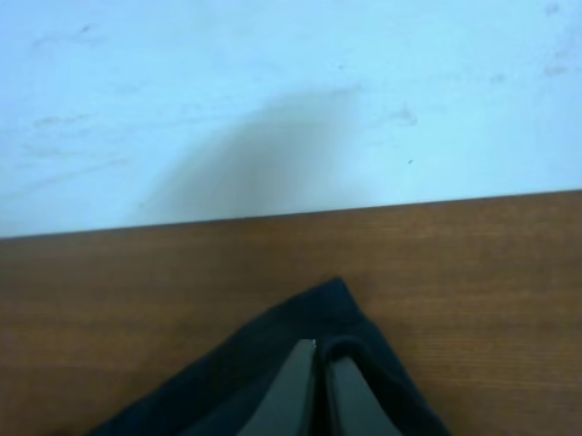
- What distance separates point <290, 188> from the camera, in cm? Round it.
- 35 centimeters
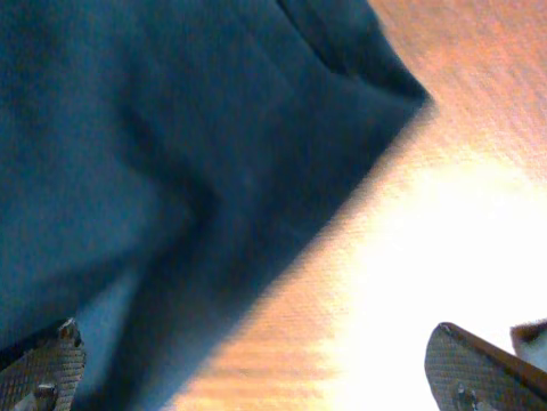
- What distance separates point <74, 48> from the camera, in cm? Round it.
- 14 centimeters
